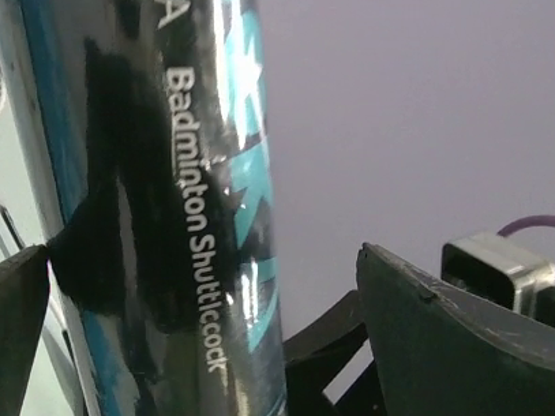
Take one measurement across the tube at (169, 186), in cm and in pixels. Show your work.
Actual span ≈ 5.7 cm
Endpoints: (35, 197), (269, 179)
Span in the image = √((269 − 35)² + (197 − 179)²) = 235 px
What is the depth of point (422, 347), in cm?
10.5
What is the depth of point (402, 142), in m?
0.750
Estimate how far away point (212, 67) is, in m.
0.111
